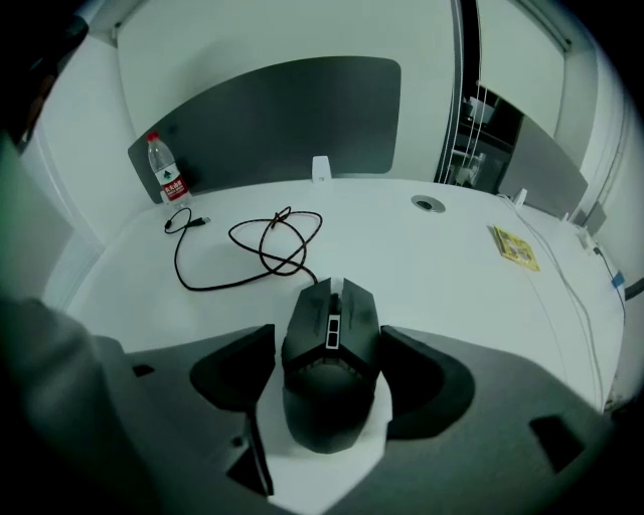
Operator: distance from camera to pixel (426,323)?
Robot: 11.2 cm
Operator: distance from camera to pixel (252,319)?
Robot: 12.6 cm
Operator: distance from camera to pixel (365,130)?
Robot: 24.1 cm
Operator: distance from camera to pixel (406,176)?
Robot: 46.6 cm
Operator: distance from camera to pixel (308,173)?
Robot: 32.7 cm
Operator: distance from camera to pixel (283,228)?
Robot: 21.5 cm
Operator: From where this photo was taken, how far away is pixel (208,213)?
Robot: 27.8 cm
Operator: Can you estimate how far pixel (283,228) is from pixel (308,173)?
Robot: 18.8 cm
